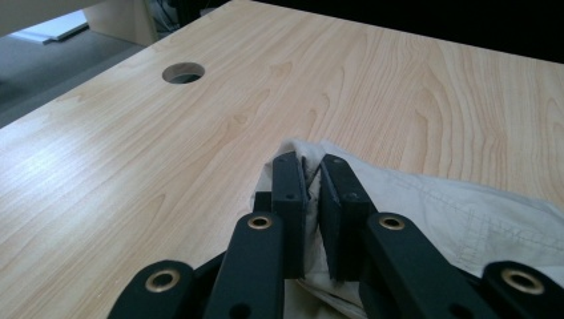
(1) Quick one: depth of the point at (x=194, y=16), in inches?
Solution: 57.0 inches
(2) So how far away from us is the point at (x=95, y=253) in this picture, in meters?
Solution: 0.186 meters
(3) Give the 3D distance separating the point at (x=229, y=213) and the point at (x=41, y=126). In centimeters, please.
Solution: 20.9 centimeters
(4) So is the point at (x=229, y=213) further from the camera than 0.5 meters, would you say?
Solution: No
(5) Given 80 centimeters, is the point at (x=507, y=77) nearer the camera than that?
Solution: Yes
